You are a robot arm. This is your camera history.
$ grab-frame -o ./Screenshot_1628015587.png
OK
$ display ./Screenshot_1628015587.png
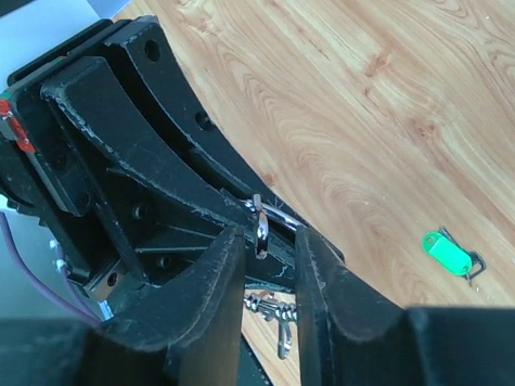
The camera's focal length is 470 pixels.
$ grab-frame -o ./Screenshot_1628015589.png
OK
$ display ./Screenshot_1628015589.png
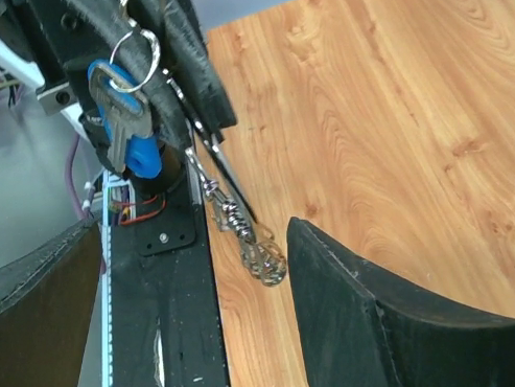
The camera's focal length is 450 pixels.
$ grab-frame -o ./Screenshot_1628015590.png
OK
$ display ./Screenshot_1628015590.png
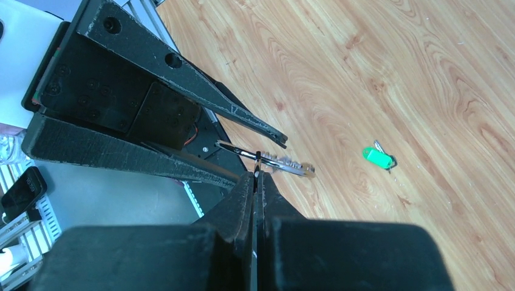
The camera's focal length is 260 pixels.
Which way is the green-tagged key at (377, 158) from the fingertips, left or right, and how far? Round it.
right 21 cm
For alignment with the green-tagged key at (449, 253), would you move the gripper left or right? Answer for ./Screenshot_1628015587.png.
right
